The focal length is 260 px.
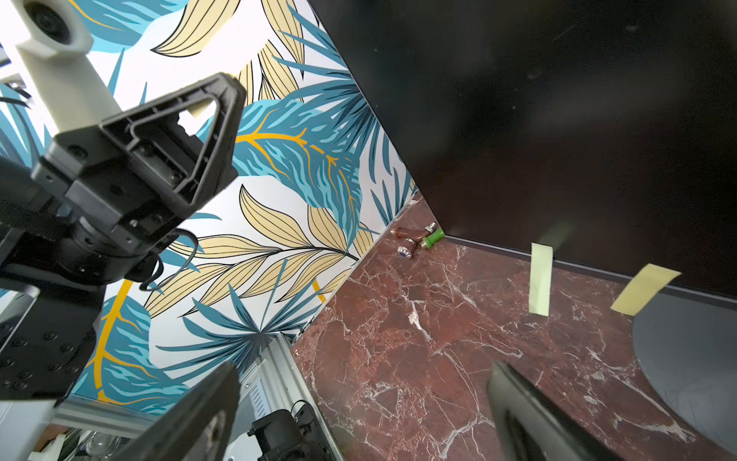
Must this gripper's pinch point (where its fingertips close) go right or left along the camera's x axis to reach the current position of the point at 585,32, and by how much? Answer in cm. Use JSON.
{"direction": "right", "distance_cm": 10.9}

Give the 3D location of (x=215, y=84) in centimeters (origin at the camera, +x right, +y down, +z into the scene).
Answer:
(-8.6, -7.8, 15.2)

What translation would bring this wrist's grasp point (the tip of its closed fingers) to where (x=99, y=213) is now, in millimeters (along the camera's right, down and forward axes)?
(-150, -58, 51)

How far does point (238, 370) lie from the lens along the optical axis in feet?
2.207

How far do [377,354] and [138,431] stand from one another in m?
0.544

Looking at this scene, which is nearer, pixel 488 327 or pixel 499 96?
pixel 499 96

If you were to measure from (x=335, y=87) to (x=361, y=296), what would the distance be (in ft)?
1.520

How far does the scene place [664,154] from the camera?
150 mm

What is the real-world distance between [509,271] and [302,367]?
0.490 metres

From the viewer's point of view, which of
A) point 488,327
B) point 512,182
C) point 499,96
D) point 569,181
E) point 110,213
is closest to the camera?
point 110,213

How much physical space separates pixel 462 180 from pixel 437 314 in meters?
0.325

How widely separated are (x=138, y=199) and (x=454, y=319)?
0.490 meters

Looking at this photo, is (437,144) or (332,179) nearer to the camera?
(437,144)

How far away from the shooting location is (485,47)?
157mm

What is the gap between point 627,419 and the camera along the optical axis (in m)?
0.314

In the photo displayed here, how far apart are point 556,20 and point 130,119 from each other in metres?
0.239

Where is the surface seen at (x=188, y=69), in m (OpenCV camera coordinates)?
(-0.298, -0.250, 0.442)

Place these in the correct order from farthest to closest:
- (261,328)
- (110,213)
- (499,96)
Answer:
(261,328) > (499,96) > (110,213)

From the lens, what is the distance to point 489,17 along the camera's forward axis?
14.4 cm

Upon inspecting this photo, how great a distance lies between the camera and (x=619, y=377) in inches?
13.29

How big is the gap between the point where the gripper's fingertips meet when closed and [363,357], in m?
0.491

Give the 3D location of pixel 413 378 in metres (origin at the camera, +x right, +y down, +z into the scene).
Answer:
(0.093, 0.255, 0.466)

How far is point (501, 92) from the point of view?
0.173 metres

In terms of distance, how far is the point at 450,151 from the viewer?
242mm

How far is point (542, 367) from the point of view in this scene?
38.3cm

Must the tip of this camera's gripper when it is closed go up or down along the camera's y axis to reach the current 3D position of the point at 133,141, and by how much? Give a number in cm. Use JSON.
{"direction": "up", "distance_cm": 9.8}

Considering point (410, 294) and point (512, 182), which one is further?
point (410, 294)
